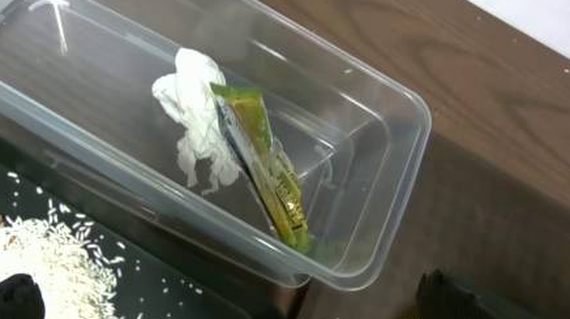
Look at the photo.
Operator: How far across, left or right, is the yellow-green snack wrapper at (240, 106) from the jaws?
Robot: right: 1.0 centimetres
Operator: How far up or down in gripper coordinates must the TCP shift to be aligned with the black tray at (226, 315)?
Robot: down: 16.6 centimetres
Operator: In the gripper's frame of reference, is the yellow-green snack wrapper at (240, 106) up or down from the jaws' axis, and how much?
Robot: down: 3.9 centimetres
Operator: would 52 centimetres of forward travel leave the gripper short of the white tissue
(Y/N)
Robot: N
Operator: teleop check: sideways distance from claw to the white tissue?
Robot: left: 3.3 centimetres
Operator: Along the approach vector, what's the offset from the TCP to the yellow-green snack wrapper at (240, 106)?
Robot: approx. 22.2 centimetres
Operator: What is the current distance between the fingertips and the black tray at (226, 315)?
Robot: approx. 22.0 centimetres
